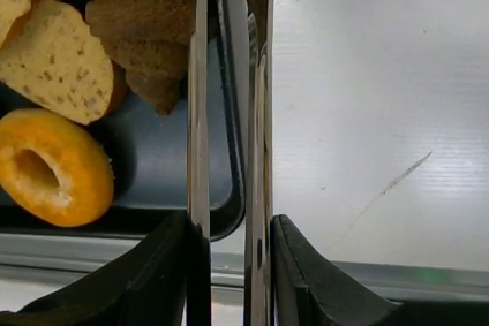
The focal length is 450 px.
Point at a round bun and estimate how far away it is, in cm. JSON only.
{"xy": [51, 167], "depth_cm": 32.1}
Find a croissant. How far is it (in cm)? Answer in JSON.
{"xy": [141, 9], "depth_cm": 25.0}
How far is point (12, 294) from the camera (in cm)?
42.8
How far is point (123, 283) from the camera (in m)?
0.087
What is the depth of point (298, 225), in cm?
33.4
